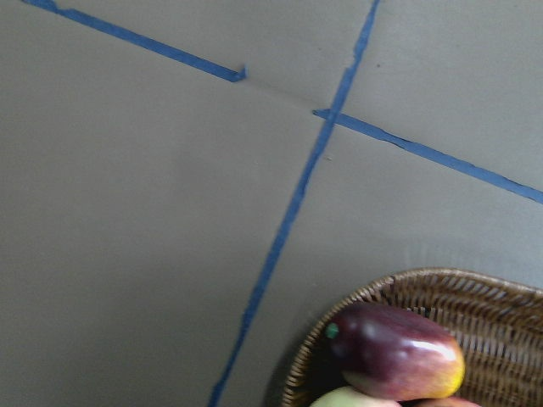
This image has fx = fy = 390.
Input: What's the distance to pixel x=143, y=143 from the camera position?
a: 34.9 centimeters
b: 16.9 centimeters
c: 8.2 centimeters
Output: a
Input: How much distance separates the camera from pixel x=404, y=356?
a: 26.7 centimeters
b: 14.2 centimeters
Output: a
Input: Could you estimate how far pixel x=108, y=333 is from the camera?
a: 34.1 centimeters
b: 60.1 centimeters
Output: a
Input: What's the camera depth reading for pixel x=39, y=180?
a: 48.6 centimeters
b: 17.7 centimeters
c: 34.7 centimeters
d: 24.8 centimeters
Output: c
Input: Depth reading at pixel x=254, y=60?
a: 22.3 centimeters
b: 14.1 centimeters
c: 8.9 centimeters
d: 35.2 centimeters
Output: d
